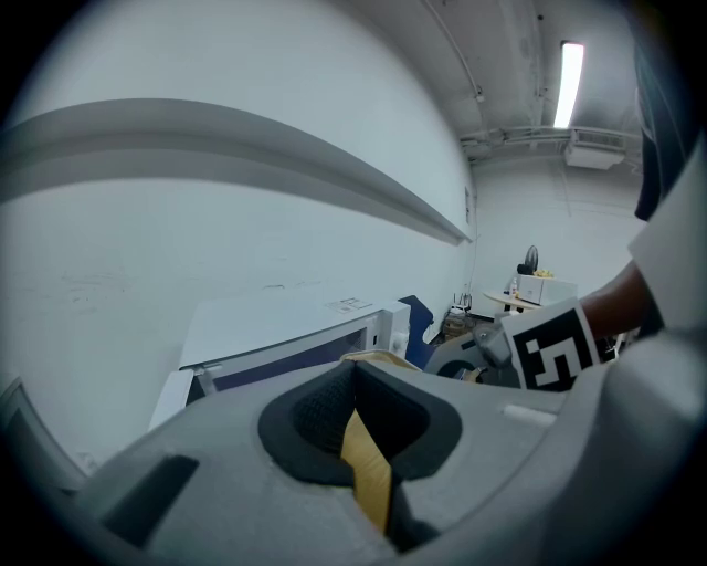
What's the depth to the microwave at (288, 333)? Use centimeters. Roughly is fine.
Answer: It's roughly 24 centimeters from the lens.
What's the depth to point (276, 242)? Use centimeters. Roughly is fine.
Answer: Around 57 centimeters.
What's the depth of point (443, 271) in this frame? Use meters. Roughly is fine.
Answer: About 1.97 meters from the camera.
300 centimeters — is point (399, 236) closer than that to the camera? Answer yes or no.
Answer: Yes
